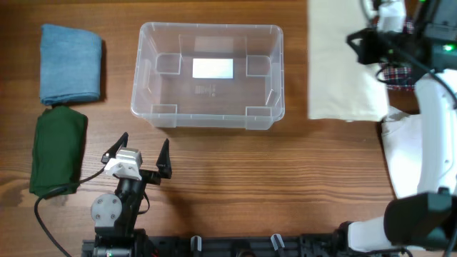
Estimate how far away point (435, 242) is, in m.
0.44
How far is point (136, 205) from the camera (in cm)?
68.9
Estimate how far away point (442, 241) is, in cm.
44.3
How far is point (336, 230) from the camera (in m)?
0.72
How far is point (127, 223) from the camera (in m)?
0.65
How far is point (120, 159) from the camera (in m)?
0.74
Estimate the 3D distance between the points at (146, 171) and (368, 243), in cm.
47.3
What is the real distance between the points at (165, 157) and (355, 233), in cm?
42.0
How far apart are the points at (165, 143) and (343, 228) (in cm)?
43.5
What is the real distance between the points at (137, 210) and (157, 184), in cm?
7.2
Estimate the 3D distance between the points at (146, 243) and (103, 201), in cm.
16.5
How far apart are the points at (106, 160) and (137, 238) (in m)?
0.17
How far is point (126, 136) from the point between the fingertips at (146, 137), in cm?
4.9
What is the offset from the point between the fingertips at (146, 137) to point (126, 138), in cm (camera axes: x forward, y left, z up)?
0.5, 4.9, -0.2
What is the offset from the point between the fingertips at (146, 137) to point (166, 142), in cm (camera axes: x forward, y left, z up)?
-1.8, -4.8, -1.1
